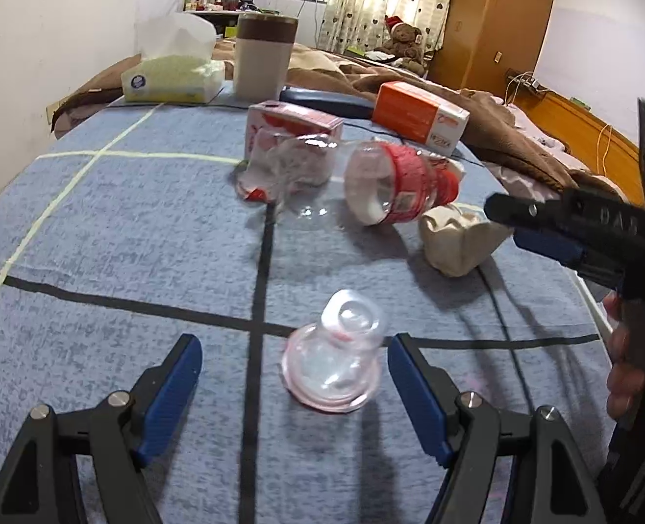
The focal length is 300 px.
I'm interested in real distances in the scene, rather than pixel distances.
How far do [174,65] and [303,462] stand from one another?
1.436 ft

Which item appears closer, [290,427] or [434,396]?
[434,396]

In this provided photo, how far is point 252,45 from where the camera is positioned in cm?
31.7

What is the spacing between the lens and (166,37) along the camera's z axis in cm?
29.0

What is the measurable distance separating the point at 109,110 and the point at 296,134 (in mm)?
291

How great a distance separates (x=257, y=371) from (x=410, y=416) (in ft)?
0.218

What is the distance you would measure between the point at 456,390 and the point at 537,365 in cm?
13.6

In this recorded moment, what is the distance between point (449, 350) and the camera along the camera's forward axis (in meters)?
0.155

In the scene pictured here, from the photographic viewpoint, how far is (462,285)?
0.197 metres

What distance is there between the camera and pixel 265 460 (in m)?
0.096

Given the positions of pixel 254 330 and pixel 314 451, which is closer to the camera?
pixel 314 451

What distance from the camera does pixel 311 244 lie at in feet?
0.617

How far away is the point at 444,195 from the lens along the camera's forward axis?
222mm

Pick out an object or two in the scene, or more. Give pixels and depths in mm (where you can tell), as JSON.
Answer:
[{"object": "small clear plastic cup", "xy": [332, 357]}, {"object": "beige cup", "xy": [263, 58], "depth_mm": 333}, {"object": "tissue pack", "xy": [172, 78], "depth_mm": 304}]

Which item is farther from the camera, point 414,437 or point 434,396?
point 414,437

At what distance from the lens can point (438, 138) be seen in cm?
37.2

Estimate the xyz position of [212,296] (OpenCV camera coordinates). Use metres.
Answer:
(-0.055, 0.017, 0.144)

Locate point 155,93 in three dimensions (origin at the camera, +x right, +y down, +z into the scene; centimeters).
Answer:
(-21.8, -22.8, 31.3)
